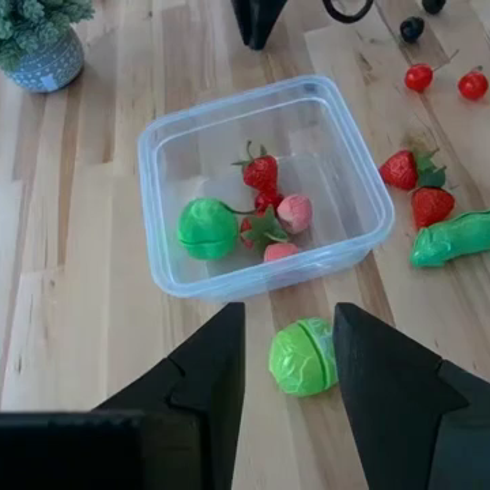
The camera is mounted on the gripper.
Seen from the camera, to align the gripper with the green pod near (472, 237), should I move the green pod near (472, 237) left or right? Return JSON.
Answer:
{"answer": "left"}
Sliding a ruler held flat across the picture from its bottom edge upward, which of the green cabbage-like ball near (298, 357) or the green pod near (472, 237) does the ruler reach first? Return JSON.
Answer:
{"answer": "the green cabbage-like ball"}
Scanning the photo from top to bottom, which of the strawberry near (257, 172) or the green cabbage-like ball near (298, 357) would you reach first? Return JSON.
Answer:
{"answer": "the strawberry"}
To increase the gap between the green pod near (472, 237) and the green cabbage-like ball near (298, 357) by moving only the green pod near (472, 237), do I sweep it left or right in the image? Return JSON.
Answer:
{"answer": "right"}
